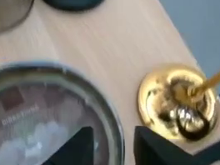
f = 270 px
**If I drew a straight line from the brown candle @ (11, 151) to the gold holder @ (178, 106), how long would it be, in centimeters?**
12.6 cm.

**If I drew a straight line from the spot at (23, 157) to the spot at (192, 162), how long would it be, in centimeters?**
14.1 cm.

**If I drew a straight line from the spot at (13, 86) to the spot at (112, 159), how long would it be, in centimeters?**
8.9 cm.

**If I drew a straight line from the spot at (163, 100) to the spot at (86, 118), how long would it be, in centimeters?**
5.9 cm.

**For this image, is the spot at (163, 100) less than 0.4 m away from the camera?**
Yes.

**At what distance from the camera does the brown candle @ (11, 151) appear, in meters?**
0.183 m.

